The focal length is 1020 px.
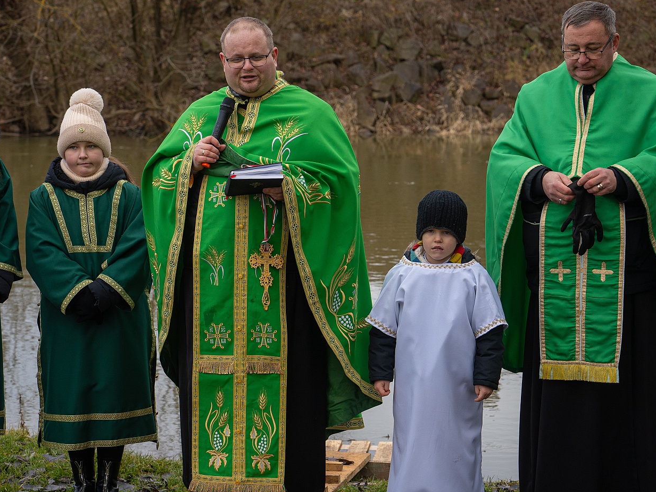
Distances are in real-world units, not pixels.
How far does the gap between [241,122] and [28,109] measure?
17406 millimetres

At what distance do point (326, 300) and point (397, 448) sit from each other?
2.17 ft

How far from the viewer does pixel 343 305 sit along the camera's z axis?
13.7 feet

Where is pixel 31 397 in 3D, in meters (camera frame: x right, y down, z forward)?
(-1.85, 0.95, 6.40)

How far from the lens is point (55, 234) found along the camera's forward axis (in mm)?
4409

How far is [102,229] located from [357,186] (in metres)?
1.14

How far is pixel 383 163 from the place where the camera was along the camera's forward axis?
628 inches

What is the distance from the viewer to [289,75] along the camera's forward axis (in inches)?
860

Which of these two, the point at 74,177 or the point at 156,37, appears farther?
the point at 156,37

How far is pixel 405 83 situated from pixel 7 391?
16.0m

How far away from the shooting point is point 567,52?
4061mm

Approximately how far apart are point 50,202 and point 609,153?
2.36m

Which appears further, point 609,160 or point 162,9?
point 162,9

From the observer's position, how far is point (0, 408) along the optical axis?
14.8 ft

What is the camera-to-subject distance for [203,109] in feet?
14.2

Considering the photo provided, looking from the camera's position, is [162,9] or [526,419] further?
[162,9]

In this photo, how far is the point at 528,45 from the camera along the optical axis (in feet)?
76.0

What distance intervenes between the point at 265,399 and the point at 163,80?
16.6 meters

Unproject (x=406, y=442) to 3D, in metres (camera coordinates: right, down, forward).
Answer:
(0.31, 0.78, 4.06)

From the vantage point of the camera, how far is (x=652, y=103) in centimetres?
407

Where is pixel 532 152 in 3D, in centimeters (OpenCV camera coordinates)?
(84, -39, 418)
